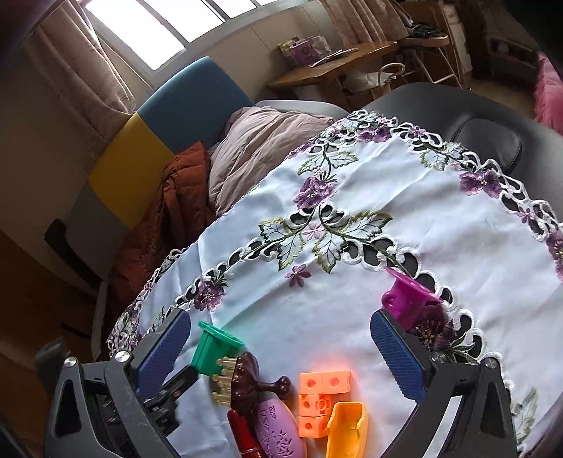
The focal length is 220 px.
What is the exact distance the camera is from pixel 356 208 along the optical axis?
0.244 metres

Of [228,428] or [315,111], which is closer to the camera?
[228,428]

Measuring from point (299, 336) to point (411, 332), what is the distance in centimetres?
10.7

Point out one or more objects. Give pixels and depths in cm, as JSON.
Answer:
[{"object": "cubes", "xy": [324, 391], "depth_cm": 14.1}, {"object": "brush", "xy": [246, 384], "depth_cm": 15.2}]

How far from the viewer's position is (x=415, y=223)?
0.193m

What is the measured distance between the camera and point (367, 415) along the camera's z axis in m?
0.125

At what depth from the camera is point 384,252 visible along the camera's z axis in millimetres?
199

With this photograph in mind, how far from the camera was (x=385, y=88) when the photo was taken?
2.135 ft

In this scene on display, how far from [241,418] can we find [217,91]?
961mm

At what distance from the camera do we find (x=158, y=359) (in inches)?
2.76

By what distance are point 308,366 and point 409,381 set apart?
134mm

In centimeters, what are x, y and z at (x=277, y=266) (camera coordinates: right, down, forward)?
(-0.4, 2.4, 26.4)

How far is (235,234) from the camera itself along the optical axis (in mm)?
345

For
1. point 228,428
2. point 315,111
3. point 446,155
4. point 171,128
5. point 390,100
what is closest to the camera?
point 228,428

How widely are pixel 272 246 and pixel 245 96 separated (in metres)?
0.764

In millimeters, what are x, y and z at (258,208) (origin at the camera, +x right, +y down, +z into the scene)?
(-35, -62, 347)

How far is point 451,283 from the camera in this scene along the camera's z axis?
144 millimetres

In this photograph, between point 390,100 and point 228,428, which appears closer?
point 228,428
